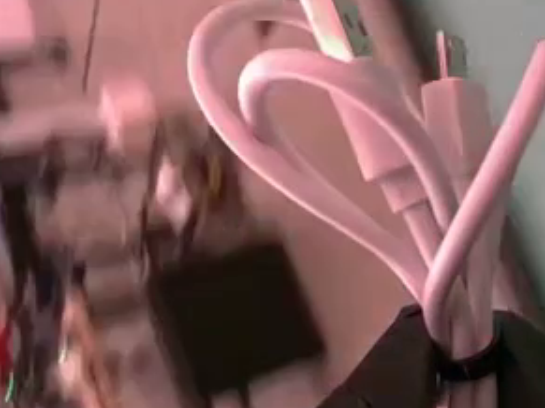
[request] the depth at the spot at pixel (427, 345)? Answer in inches. Answer in JSON.
[reply] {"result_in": 3.3}
[request] camera to the spot at pixel (544, 19) distance pls
Answer in inches. Answer in JSON.
[reply] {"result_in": 12.4}
[request] The spot at pixel (446, 377) is how far from the camera? Answer in inches. Answer in JSON.
[reply] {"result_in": 3.3}
